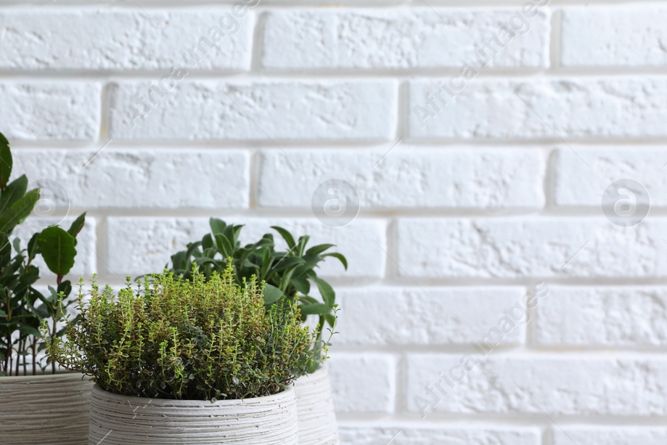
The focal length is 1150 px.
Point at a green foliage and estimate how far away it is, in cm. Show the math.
Location: (186, 339)
Edges: (54, 339), (321, 341)
Size in pixels = sqrt((321 - 54)^2 + (341 - 339)^2) = 267 px
True size: about 16.2 cm
Depth = focal length * true size / size in pixels = 1150 * 16.2 / 267 = 69.8 cm
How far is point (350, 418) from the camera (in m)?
0.982
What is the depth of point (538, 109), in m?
0.970
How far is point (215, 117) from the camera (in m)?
0.966
